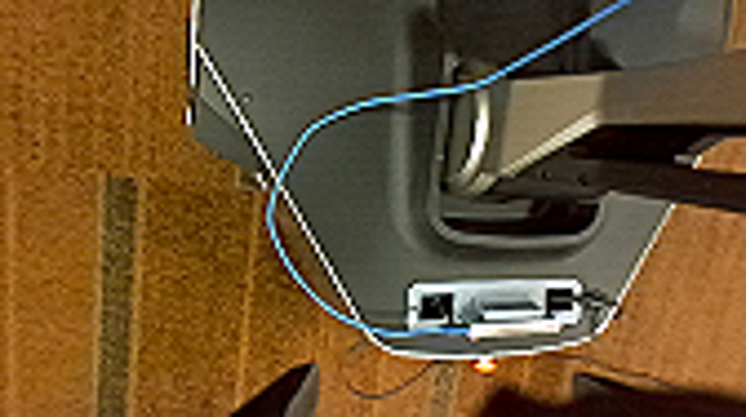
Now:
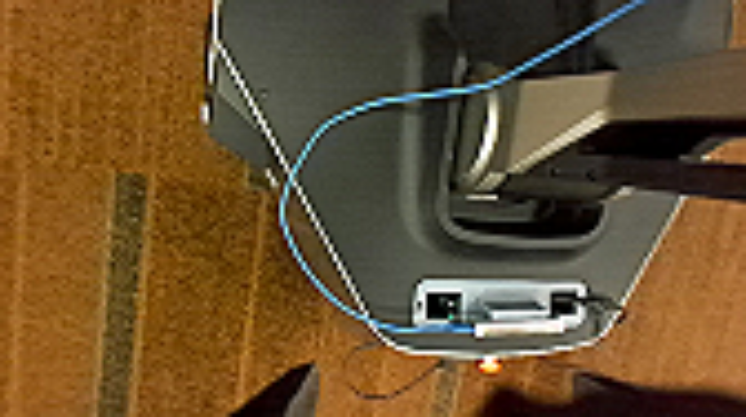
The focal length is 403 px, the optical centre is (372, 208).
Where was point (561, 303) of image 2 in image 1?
[557, 303]
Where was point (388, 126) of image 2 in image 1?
[378, 127]
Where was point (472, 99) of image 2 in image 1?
[463, 99]
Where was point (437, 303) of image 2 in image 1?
[431, 305]
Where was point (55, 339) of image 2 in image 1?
[51, 343]
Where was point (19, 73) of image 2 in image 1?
[2, 78]
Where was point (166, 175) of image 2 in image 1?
[157, 177]
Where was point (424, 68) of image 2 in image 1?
[412, 66]
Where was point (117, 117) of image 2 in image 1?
[104, 119]
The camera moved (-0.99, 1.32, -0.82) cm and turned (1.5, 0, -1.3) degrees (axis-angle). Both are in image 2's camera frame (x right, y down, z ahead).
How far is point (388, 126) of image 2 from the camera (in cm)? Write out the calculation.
Same point in image 1: (378, 127)
Lens distortion: small
With the camera's turn undone = (378, 127) rotated by (-1.5, 0, 1.3) degrees = (380, 138)
Parallax in y = 138 - 126 = 12 px
Pixels from centre = 138 - 208 = -70 px
Depth = (focal length · move down - pixels from centre · move ahead) / parallax = (403 · 1.32 - (-70) · (-0.82)) / 12 = (531.96 - 57.4) / 12 = 474.56 / 12 = 39.5 cm
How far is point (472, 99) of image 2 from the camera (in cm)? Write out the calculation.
Same point in image 1: (463, 99)
Lens distortion: small
With the camera's turn undone = (463, 99) rotated by (-1.5, 0, 1.3) degrees = (465, 112)
Parallax in y = 112 - 99 = 13 px
Pixels from centre = 112 - 208 = -96 px
Depth = (focal length · move down - pixels from centre · move ahead) / parallax = (403 · 1.32 - (-96) · (-0.82)) / 13 = (531.96 - 78.72) / 13 = 453.24 / 13 = 34.9 cm
